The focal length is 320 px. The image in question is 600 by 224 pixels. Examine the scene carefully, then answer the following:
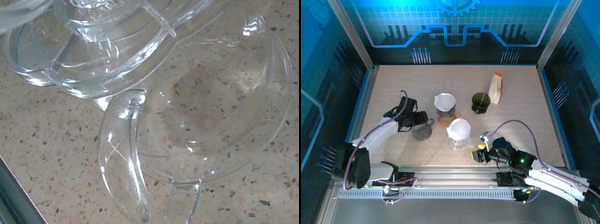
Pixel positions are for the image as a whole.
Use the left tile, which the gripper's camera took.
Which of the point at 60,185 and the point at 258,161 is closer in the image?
the point at 258,161

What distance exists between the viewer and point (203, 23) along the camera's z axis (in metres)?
0.22

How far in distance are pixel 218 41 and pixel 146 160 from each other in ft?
0.30

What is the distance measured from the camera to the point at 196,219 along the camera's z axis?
0.16 m

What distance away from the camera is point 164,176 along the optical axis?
0.613ft

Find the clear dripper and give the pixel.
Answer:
(110, 12)

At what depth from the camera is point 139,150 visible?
0.671ft

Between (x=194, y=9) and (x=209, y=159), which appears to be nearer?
(x=209, y=159)

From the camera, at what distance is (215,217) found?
6.29 inches

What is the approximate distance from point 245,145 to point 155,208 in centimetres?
6.2

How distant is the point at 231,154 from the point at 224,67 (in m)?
0.06

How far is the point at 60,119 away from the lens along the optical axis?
256 mm

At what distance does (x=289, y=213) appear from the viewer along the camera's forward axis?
14.3 cm

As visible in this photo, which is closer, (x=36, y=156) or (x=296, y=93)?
(x=296, y=93)

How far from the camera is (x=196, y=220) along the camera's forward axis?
164 mm

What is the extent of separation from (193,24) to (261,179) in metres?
0.11

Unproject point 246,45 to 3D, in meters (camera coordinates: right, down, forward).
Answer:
(0.061, -0.042, 0.204)

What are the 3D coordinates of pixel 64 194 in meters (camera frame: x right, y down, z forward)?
(-0.056, 0.055, 0.219)
